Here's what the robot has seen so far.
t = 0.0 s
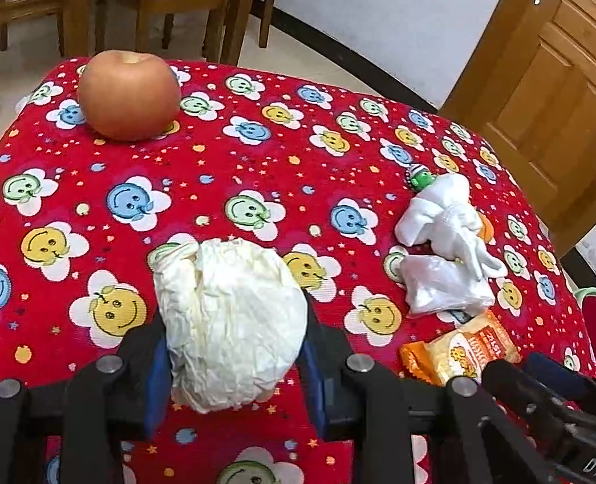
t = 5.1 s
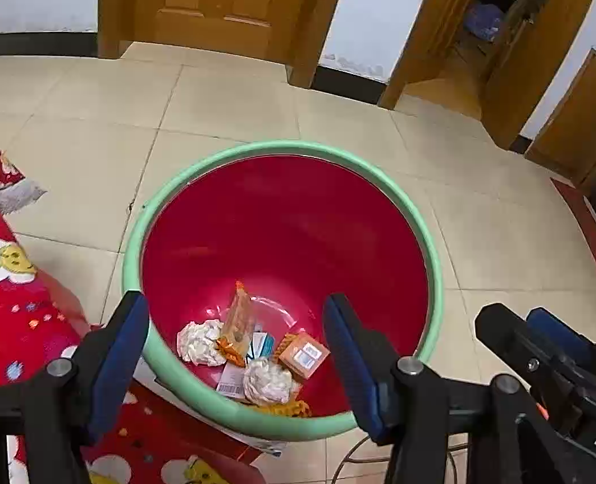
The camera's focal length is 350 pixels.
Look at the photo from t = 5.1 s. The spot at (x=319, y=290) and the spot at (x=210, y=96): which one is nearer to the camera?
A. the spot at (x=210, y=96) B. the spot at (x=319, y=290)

B. the spot at (x=319, y=290)

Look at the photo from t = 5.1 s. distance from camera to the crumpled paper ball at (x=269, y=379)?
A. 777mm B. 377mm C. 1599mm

B. 377mm

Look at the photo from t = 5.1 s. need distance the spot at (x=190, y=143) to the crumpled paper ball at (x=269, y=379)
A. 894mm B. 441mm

A. 894mm

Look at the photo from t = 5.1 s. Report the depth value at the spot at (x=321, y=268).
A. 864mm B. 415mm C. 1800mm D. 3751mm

B. 415mm

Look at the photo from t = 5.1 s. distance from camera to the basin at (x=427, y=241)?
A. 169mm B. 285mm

B. 285mm

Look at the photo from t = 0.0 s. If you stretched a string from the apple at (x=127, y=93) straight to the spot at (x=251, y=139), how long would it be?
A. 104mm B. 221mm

A. 104mm

